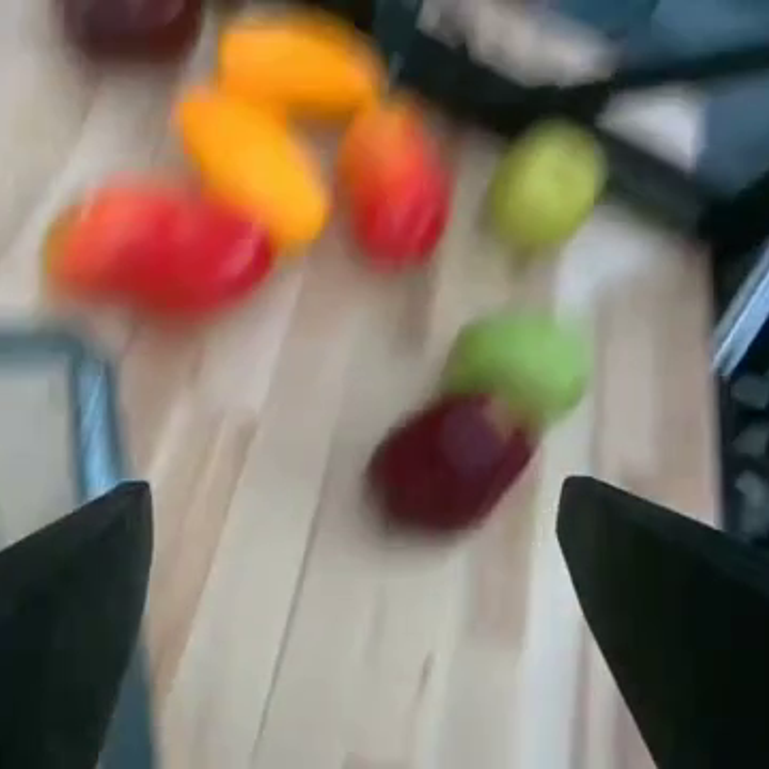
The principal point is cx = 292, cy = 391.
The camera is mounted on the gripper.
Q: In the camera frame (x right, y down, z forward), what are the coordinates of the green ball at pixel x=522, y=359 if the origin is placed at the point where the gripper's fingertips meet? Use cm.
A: (11.7, -3.6, 27.1)
